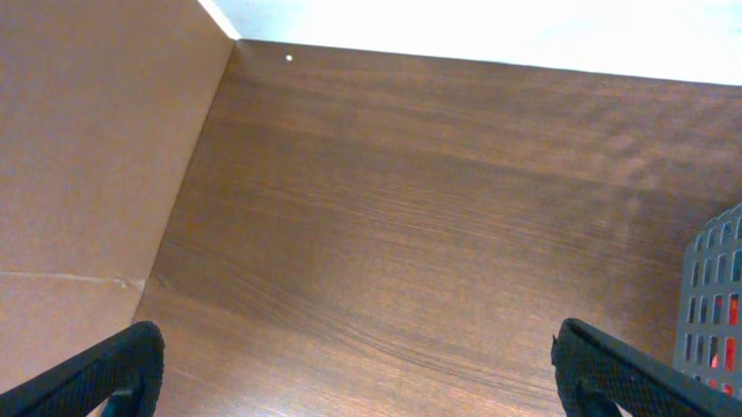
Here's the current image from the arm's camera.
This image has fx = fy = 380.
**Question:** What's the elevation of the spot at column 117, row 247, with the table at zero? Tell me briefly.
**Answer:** It's 6.8 cm up.

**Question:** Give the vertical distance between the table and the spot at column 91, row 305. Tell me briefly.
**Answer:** Its height is 7.3 cm.

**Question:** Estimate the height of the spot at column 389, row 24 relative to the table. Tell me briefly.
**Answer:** It's 6.0 cm up.

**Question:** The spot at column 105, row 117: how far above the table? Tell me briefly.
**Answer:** Its height is 15.2 cm.

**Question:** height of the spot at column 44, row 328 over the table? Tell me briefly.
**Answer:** It's 12.0 cm up.

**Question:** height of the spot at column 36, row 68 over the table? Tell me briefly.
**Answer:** Its height is 23.6 cm.

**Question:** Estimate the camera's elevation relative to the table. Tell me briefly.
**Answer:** The camera is at 48.8 cm.

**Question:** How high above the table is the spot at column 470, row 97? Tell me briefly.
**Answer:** Its height is 0.0 cm.

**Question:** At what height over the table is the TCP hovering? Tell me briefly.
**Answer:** The drop is 38.9 cm.

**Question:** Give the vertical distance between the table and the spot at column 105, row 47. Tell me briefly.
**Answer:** It's 18.4 cm up.

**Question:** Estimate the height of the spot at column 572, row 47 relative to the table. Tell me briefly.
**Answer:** It's 4.4 cm up.

